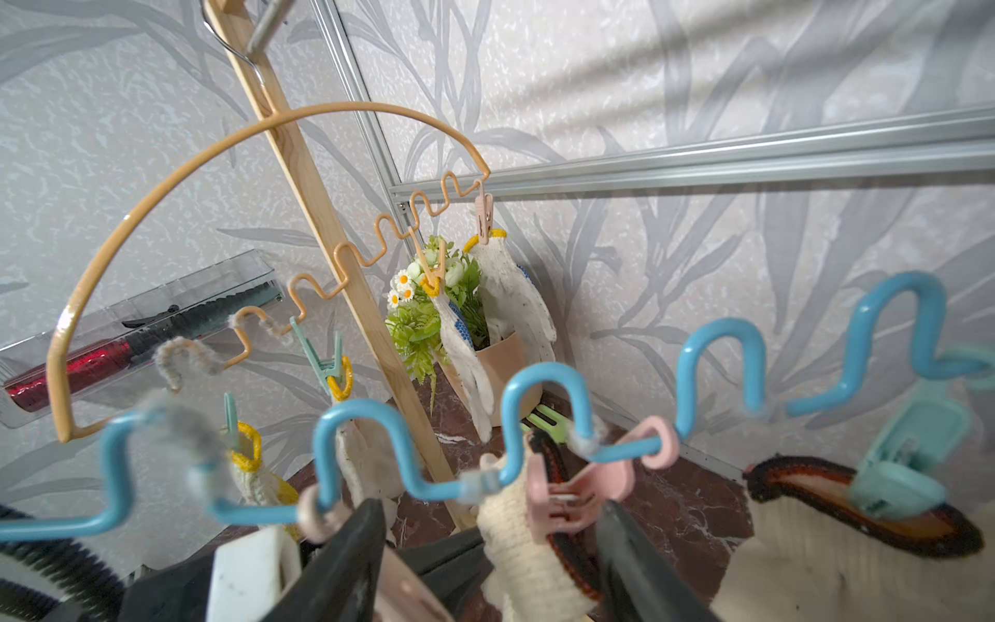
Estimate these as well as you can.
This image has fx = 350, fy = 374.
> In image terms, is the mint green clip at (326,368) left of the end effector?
Yes
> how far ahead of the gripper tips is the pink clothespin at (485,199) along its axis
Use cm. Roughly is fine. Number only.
39
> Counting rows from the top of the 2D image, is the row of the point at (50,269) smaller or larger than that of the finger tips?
Smaller
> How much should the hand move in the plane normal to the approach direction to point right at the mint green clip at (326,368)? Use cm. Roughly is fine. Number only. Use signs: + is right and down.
-15, 10
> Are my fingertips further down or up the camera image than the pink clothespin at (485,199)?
Down
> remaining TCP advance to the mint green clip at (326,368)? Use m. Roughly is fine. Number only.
0.20
